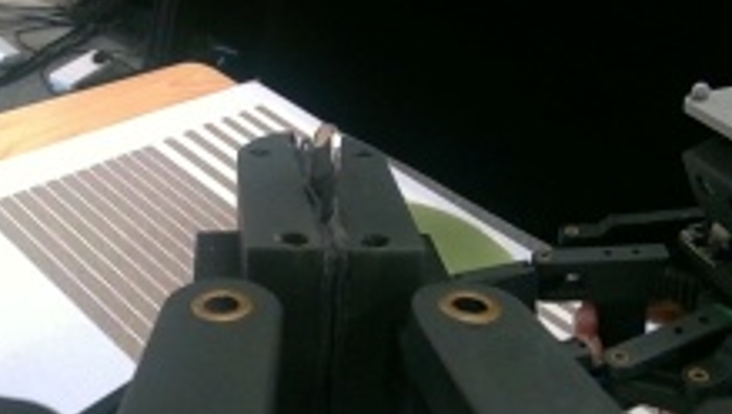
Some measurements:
Assess if the point at 142,212 is at a larger distance from the camera than the point at 352,75. -> no
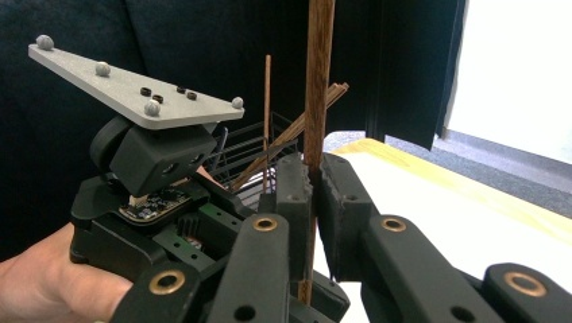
Assess if the point at 526,89 is at a larger distance from the camera than the point at 76,238. -> yes
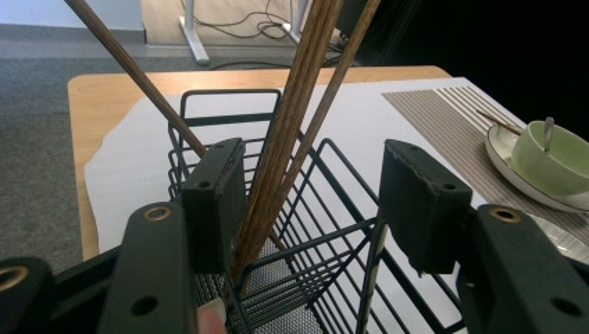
Assess if the point at 335,288 is at a larger distance from the camera than the point at 277,153. -> yes
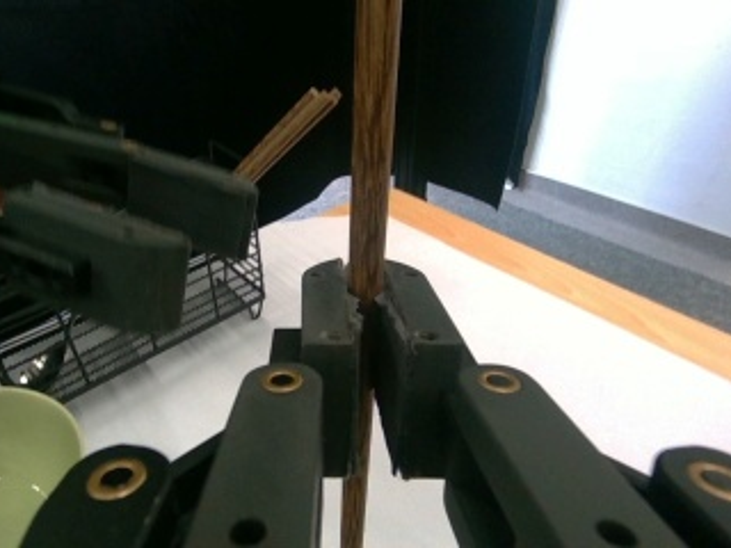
Assess if the point at 494,108 is at a larger distance from the camera than the point at 263,163. -> yes
